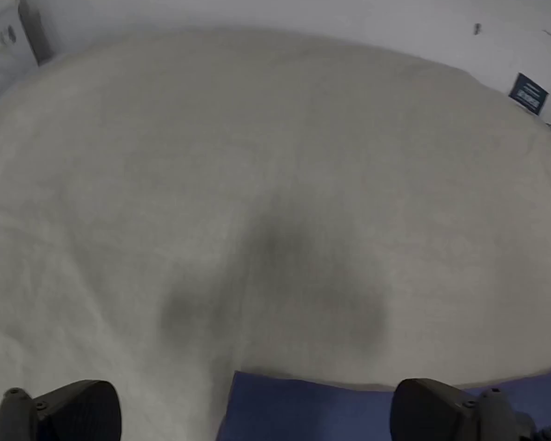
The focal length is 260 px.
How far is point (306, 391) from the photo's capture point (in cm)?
14.3

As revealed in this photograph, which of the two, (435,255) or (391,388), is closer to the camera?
(391,388)

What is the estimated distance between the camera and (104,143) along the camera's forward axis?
0.28 m

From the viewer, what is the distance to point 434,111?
38.4 centimetres

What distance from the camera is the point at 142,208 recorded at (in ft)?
0.72

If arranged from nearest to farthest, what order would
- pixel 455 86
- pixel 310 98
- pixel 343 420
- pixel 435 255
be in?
pixel 343 420
pixel 435 255
pixel 310 98
pixel 455 86

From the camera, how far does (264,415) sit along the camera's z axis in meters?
0.13

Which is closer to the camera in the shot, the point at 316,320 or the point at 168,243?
the point at 316,320

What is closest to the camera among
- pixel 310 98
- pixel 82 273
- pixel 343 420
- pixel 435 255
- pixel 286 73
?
pixel 343 420

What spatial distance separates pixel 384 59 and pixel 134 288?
674mm

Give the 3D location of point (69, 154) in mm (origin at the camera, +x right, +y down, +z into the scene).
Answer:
(-260, -94, 266)

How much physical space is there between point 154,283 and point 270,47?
53.9 centimetres

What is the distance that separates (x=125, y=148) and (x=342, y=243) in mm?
256

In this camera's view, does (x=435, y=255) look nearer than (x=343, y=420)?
No

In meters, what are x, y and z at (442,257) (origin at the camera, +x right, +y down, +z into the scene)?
(0.155, 0.030, 0.211)

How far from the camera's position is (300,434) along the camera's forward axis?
12.7 cm

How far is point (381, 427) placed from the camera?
0.13m

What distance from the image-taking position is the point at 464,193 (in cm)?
26.6

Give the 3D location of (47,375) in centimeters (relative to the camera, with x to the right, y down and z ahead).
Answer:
(-17.5, 11.3, 12.5)

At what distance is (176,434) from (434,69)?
0.87m

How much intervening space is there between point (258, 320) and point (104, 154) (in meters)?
0.26

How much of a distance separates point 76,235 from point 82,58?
70.4cm

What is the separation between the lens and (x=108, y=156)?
26.1 cm
